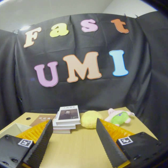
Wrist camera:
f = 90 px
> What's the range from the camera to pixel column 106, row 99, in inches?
32.2 inches
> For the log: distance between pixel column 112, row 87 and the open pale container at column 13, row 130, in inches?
34.0 inches
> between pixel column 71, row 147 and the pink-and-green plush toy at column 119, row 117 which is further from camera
the pink-and-green plush toy at column 119, row 117
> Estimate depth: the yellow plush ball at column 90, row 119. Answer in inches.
16.3 inches
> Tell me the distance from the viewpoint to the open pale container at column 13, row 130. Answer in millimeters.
266 millimeters
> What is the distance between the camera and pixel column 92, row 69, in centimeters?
81.5 centimeters
